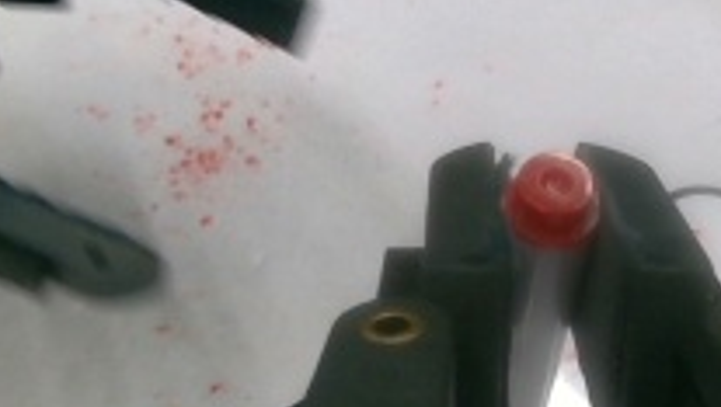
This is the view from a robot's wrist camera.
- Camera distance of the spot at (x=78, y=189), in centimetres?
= 28.6
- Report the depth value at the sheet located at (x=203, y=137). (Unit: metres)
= 0.300
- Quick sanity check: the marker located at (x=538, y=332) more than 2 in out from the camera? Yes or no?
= Yes.
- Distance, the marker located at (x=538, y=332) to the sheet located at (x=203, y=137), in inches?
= 8.7
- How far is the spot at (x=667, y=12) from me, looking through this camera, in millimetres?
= 337
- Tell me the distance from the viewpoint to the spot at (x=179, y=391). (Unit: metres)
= 0.218
